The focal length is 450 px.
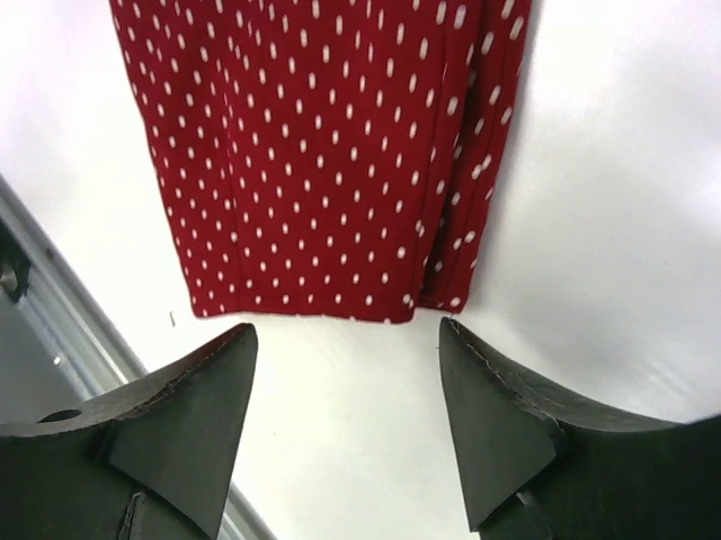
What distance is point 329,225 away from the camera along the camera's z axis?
21.2cm

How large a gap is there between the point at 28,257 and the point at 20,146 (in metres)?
0.113

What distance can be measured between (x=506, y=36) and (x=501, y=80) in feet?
0.047

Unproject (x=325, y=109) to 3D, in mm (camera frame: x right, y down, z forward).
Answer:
(-17, -72, 196)

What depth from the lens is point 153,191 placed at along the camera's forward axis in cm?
30.2

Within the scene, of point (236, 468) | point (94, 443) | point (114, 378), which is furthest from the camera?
point (114, 378)

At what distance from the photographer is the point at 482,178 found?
172mm

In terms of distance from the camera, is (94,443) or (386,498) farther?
(386,498)

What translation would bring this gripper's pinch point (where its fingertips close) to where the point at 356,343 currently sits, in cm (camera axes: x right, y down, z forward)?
(0.2, 1.7, 8.3)

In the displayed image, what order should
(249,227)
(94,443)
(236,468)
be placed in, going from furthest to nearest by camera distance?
(236,468) > (249,227) > (94,443)

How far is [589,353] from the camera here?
0.552 ft

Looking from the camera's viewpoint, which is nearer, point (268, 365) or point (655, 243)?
point (655, 243)

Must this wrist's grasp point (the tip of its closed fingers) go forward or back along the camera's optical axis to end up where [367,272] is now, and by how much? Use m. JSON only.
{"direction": "forward", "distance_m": 0.059}

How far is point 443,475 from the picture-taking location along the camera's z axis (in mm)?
221

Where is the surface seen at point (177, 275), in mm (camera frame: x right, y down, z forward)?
(-130, 1, 310)

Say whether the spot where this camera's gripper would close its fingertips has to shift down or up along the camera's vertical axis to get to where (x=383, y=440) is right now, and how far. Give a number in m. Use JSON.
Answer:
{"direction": "down", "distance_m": 0.071}

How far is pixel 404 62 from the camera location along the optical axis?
17.2cm

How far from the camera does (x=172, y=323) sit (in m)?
0.327

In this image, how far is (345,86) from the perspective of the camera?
189 millimetres

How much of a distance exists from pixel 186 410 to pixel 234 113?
0.554 ft

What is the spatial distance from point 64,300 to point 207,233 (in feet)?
0.882

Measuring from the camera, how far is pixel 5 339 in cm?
53.8

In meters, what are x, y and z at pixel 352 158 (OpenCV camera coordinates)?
(-0.005, -0.051, 0.197)

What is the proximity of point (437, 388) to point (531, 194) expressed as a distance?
0.326 ft

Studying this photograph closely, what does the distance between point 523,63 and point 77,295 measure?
433mm

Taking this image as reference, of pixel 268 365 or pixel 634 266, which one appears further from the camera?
pixel 268 365

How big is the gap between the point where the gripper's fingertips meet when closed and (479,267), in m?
0.068
